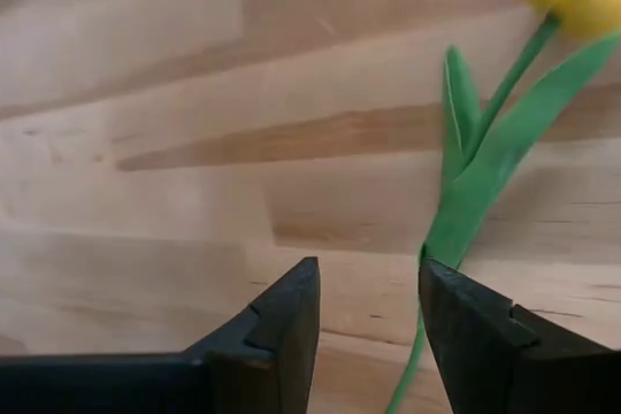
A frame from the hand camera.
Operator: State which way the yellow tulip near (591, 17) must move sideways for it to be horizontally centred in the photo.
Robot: Left.
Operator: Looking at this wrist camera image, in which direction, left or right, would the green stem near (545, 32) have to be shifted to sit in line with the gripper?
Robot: Left.
